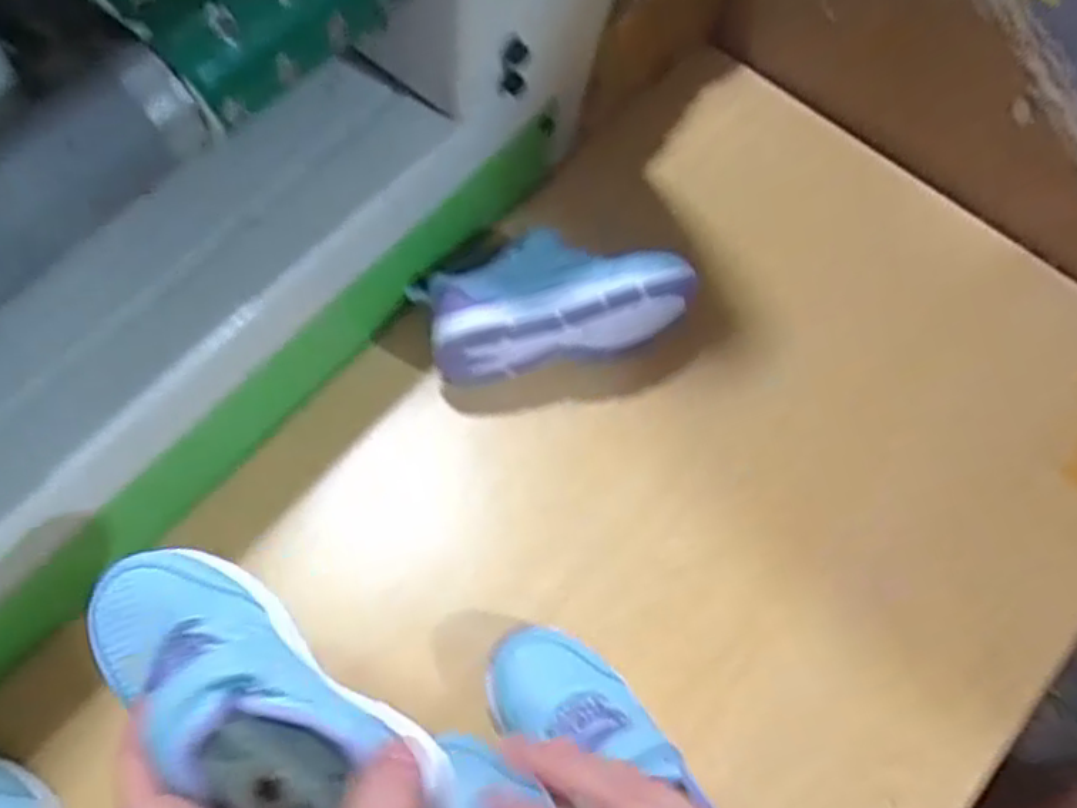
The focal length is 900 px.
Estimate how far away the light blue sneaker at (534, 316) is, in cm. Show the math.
Opposite edges: (429, 324), (693, 267)
Actual size parallel to the image plane ≈ 18.0 cm
Size in pixels = √((693 - 429)² + (324 - 267)²) = 270 px
Distance from the camera = focal length · actual size / size in pixels = 900 · 18.0 / 270 = 60.0 cm
